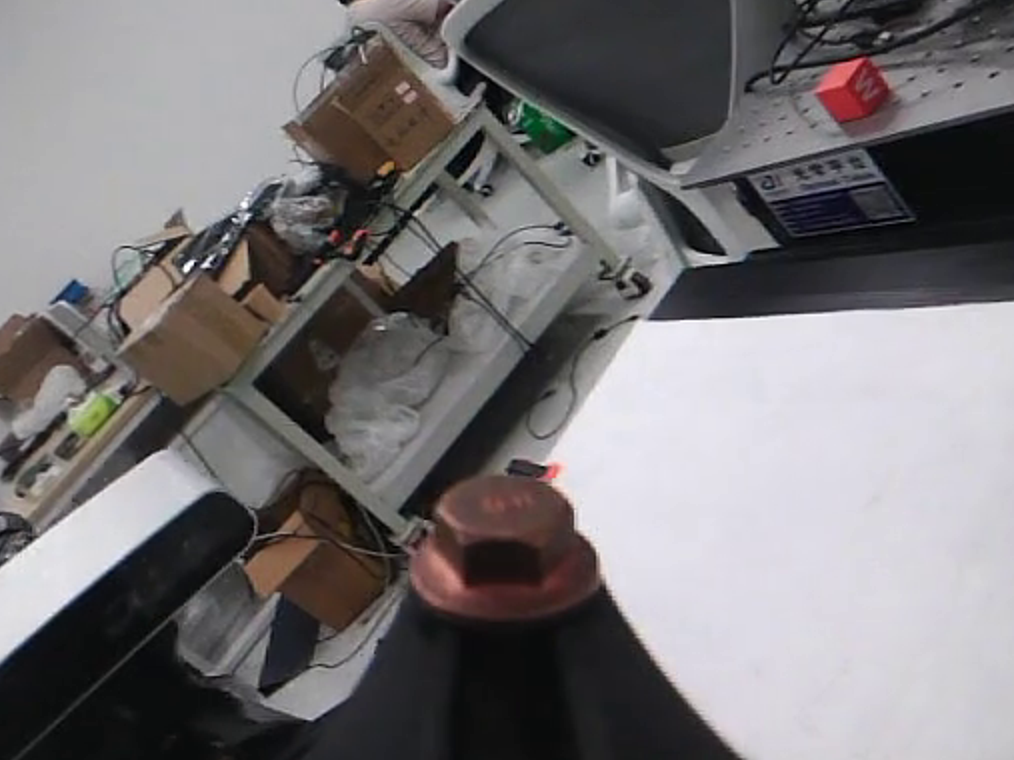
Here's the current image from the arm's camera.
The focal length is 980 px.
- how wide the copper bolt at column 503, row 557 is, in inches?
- 0.7 in
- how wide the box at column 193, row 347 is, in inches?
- 9.6 in
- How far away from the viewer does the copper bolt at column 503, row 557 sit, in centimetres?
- 9.9 cm
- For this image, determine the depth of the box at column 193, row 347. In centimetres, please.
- 244.7 cm
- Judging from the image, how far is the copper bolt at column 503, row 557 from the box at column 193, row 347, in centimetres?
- 246.7 cm
